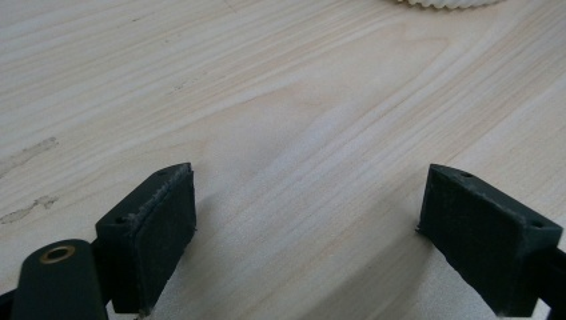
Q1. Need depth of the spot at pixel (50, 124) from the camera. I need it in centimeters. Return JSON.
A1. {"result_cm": 12.7}

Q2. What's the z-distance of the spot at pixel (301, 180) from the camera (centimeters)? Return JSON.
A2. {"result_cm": 11.6}

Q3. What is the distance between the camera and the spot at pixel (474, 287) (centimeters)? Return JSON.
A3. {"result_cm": 6.9}

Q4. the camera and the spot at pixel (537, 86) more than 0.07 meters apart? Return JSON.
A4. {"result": true}

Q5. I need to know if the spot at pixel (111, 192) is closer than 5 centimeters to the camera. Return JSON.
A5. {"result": false}

